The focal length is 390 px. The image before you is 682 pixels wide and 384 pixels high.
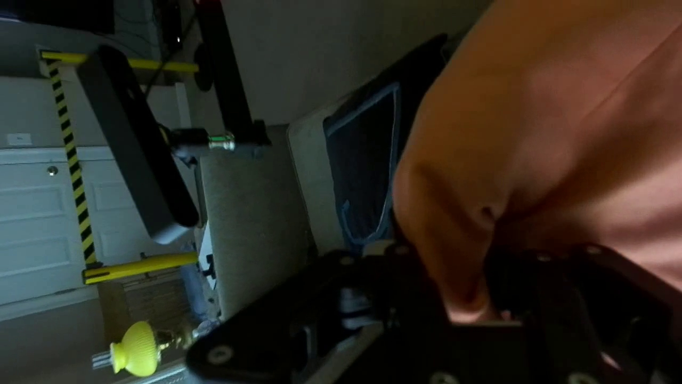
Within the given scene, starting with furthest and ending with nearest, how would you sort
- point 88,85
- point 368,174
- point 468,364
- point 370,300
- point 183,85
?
point 183,85 > point 368,174 > point 88,85 > point 370,300 > point 468,364

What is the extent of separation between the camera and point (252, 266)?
51.58 inches

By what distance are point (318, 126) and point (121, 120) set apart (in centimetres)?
91.7

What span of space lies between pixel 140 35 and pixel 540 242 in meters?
4.082

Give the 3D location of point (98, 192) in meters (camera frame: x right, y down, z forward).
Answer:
(-1.893, -0.004, 3.016)

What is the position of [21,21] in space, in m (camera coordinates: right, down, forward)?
(-2.251, -1.201, 2.730)

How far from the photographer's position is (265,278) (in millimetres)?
1311

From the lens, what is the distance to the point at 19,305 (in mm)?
2717

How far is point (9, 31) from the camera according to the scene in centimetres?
275.5

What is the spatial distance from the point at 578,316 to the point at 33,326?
3.491 m

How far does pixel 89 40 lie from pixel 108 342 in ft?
7.557

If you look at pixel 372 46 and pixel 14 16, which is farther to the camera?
pixel 14 16

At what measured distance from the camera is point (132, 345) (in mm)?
1478

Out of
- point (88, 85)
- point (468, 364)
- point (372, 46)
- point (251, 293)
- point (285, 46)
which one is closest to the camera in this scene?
point (468, 364)

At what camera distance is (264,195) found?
133.1cm

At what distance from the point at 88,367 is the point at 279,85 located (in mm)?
2150

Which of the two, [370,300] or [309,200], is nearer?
[370,300]

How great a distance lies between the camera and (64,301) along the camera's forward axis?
9.392 ft

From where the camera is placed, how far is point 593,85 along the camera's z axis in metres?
0.121

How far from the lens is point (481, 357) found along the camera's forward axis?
86mm

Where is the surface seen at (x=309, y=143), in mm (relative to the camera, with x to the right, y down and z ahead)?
(-113, -163, 1272)

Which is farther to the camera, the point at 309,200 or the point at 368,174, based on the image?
the point at 309,200
